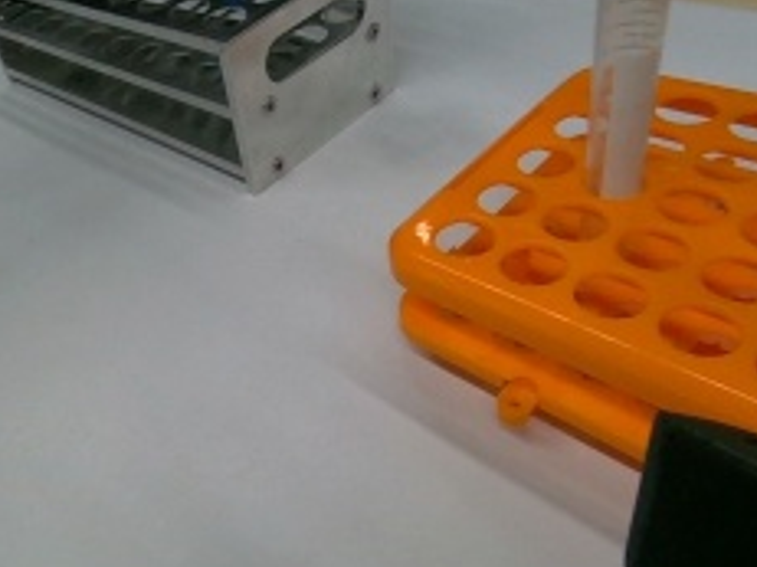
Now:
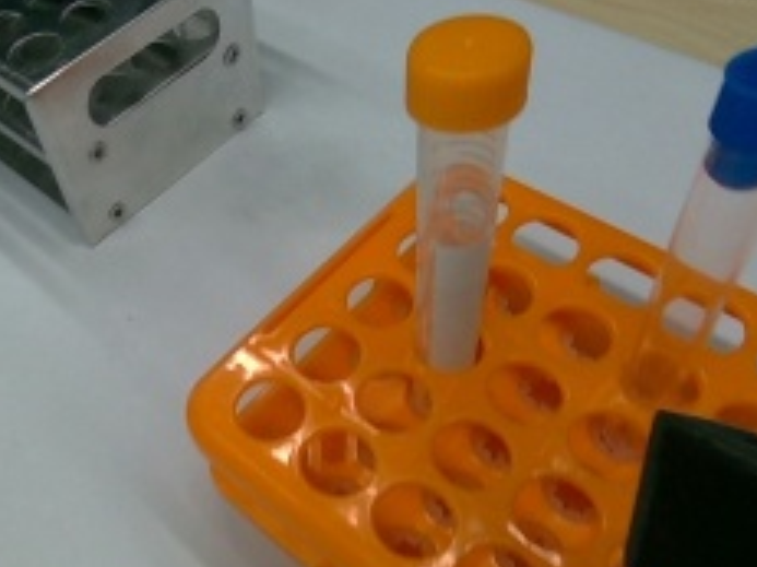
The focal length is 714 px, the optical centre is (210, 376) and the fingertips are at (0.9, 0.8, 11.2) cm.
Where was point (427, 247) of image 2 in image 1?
[604, 65]
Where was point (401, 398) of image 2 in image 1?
[579, 221]
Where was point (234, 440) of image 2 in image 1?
[437, 259]
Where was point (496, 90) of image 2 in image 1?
out of view
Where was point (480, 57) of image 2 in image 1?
out of view
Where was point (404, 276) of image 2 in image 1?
[566, 144]
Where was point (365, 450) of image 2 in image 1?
[556, 256]
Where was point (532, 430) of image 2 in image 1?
[705, 230]
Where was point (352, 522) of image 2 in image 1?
[558, 300]
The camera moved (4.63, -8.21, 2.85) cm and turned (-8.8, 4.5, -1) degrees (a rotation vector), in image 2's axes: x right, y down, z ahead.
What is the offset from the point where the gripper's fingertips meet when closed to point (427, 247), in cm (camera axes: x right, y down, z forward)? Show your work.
In image 1: (604, 65)
Lens distortion: small
With the camera's turn undone = (604, 65) rotated by (8.8, -4.5, 1) degrees = (569, -52)
Parallax in y = -52 - 247 = -299 px
Pixels from centre = -52 - 376 = -428 px
Depth = (focal length * move down - pixels from centre * move ahead) / parallax = (714 * (-8.21) - (-428) * 2.85) / (-299) = (-5861.94 - (-1219.8)) / (-299) = -4642.14 / (-299) = 15.5 cm
Right of the camera = (x - centre x) * depth / focal length = (427 - 210) * 15.5 / 714 = 4.7 cm
Down from the camera = (y - centre y) * depth / focal length = (247 - 376) * 15.5 / 714 = -2.8 cm
Offset = (right, down, depth) - fingertips = (4.7, -2.8, 15.5) - (0.9, 0.8, 11.2) = (3.8, -3.6, 4.3) cm
Between the fingers? no
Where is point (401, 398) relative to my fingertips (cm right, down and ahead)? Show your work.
In image 1: (579, 221)
Lens distortion: small
With the camera's turn undone = (579, 221) rotated by (8.8, -4.5, 1) degrees = (529, 116)
Parallax in y = 116 - 398 = -282 px
Pixels from centre = 116 - 376 = -260 px
Depth = (focal length * move down - pixels from centre * move ahead) / parallax = (714 * (-8.21) - (-260) * 2.85) / (-282) = (-5861.94 - (-741)) / (-282) = -5120.94 / (-282) = 18.2 cm
Right of the camera = (x - centre x) * depth / focal length = (401 - 210) * 18.2 / 714 = 4.9 cm
Down from the camera = (y - centre y) * depth / focal length = (398 - 376) * 18.2 / 714 = 0.6 cm
Offset = (right, down, depth) - fingertips = (4.9, 0.6, 18.2) - (0.9, 0.8, 11.2) = (4.0, -0.2, 7.0) cm
Between the fingers? no
